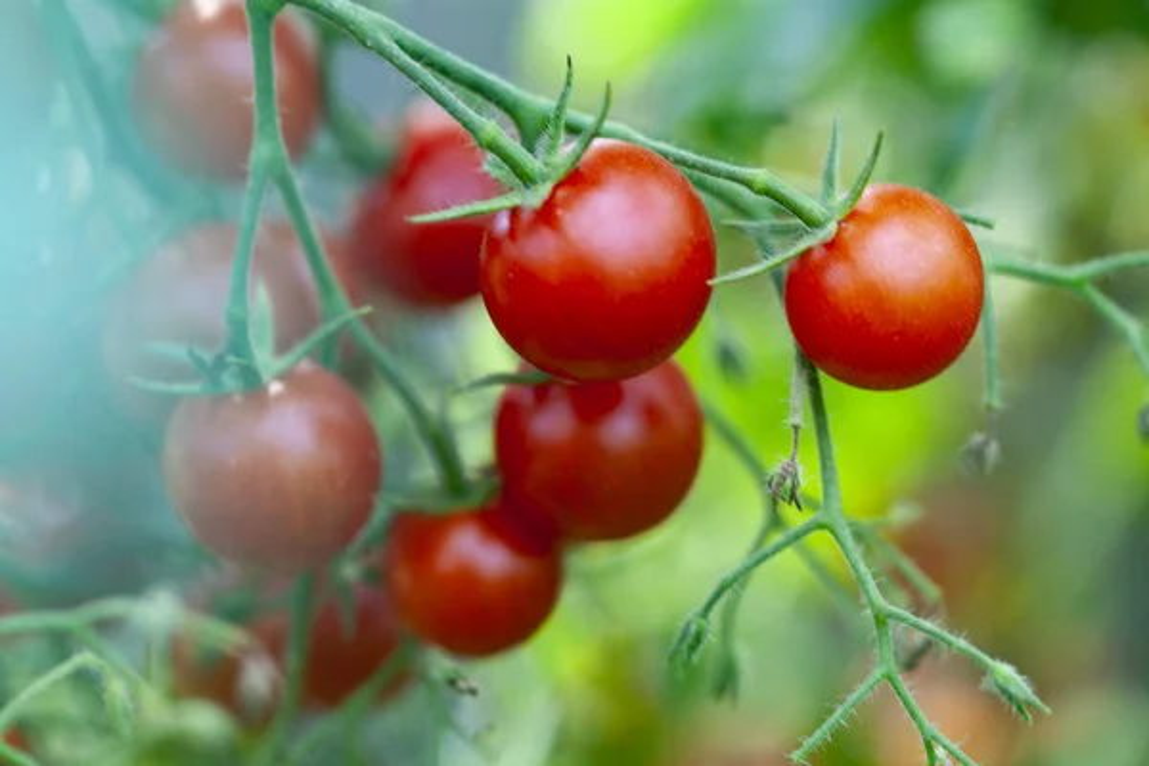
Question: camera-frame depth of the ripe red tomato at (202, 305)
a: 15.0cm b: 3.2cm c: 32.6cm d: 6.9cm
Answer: c

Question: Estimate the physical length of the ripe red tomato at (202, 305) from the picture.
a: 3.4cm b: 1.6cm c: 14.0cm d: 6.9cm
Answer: a

